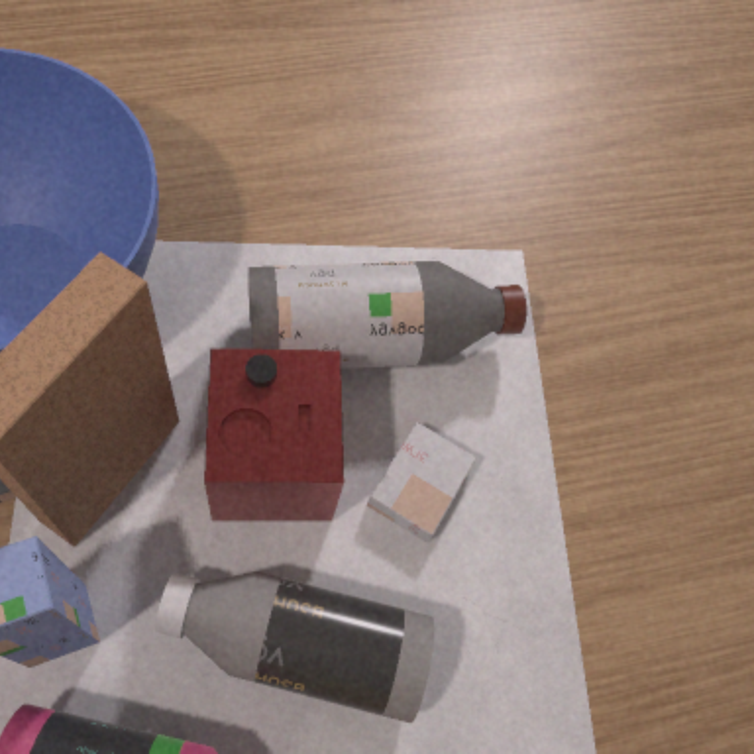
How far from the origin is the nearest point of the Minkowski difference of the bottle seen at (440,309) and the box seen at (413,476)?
Around 3.5cm.
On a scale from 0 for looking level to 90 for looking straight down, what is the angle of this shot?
Around 64 degrees.
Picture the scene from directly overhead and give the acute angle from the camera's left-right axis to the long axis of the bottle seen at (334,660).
Around 12 degrees.
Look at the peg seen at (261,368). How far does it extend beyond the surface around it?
Around 0.7cm.
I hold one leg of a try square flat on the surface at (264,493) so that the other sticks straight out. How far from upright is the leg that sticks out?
Around 90 degrees.
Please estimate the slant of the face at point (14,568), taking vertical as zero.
Around 90 degrees.
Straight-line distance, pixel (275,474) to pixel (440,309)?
Around 13.9cm.
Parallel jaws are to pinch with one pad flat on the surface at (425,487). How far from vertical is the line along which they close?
Around 0 degrees.
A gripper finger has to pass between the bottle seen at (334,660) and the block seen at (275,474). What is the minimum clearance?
Around 3.4cm.
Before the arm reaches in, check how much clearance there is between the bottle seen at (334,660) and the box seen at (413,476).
Around 4.5cm.
